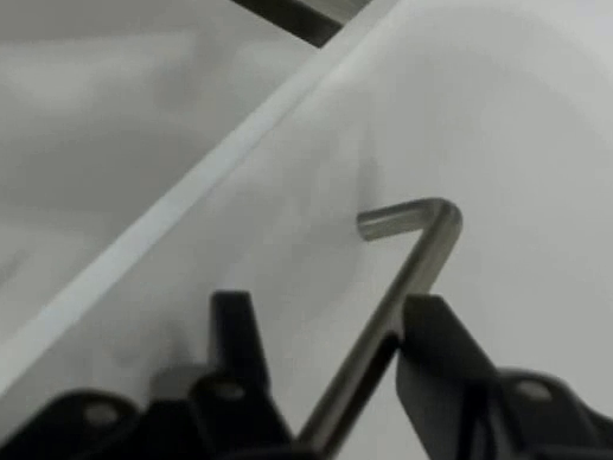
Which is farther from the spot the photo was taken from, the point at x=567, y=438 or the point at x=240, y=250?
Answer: the point at x=240, y=250
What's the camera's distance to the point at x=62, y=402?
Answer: 0.117 m
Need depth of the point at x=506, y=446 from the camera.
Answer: 0.120 m
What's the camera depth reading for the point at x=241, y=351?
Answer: 0.142 m
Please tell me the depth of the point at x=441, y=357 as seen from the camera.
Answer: 0.150 m
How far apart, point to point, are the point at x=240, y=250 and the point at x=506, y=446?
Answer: 0.065 m
